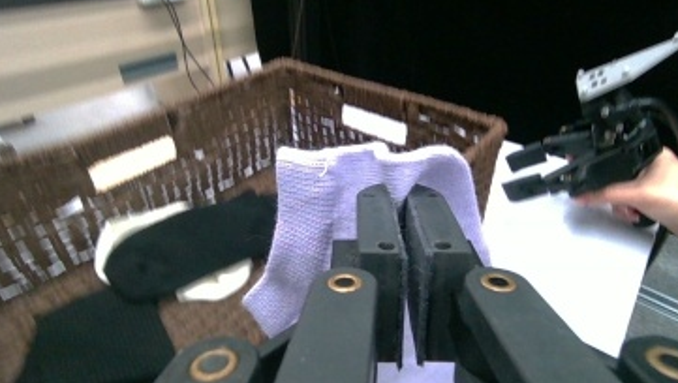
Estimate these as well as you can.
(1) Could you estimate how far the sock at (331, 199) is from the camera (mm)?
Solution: 114 mm
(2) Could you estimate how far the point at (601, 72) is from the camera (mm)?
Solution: 353 mm
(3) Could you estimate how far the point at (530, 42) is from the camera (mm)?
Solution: 1123 mm
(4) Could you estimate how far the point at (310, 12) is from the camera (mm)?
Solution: 1516 mm
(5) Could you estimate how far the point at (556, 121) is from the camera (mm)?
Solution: 1149 mm
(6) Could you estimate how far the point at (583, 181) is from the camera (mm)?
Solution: 357 mm
